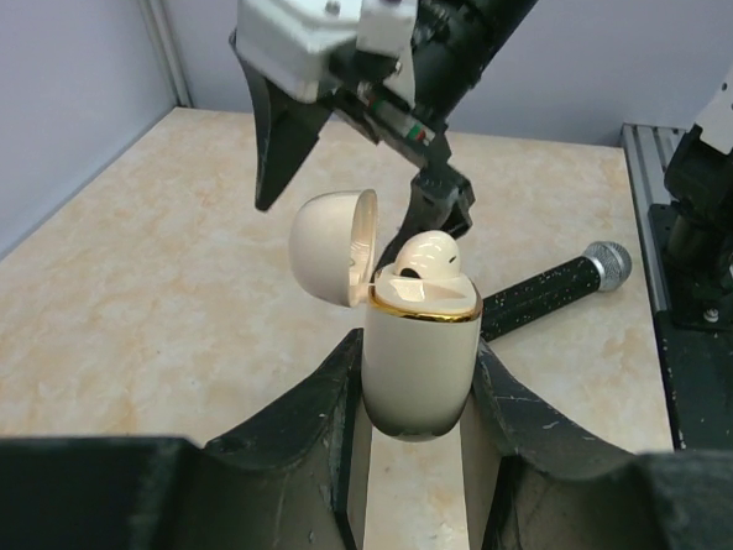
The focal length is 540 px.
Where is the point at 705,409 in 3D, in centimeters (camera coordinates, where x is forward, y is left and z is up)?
(42.4, -28.6, -11.4)

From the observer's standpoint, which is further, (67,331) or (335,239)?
(67,331)

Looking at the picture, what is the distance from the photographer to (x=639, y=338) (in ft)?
1.599

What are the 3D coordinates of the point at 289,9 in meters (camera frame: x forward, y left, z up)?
(0.193, 0.027, 0.095)

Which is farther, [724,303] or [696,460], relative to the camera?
[724,303]

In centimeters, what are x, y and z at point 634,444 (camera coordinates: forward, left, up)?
(41.1, -21.7, -13.7)

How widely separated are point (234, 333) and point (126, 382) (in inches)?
3.98

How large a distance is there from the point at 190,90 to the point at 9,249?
423mm

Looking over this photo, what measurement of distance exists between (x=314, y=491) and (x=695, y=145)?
52.1cm

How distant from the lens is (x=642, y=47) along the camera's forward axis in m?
0.706

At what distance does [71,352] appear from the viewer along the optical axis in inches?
20.65

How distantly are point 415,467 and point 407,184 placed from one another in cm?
39.3

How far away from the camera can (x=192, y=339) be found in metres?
0.528

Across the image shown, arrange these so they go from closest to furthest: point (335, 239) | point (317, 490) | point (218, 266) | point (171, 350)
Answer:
point (317, 490) < point (335, 239) < point (171, 350) < point (218, 266)

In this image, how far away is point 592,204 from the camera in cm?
64.6

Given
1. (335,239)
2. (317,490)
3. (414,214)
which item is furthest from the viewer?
(414,214)

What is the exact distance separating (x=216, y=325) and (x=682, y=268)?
47.9cm

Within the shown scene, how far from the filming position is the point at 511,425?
0.082m

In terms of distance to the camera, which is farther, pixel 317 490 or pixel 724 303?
pixel 724 303

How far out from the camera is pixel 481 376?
105 millimetres

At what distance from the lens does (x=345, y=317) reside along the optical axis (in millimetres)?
534

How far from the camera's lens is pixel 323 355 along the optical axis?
1.643 ft
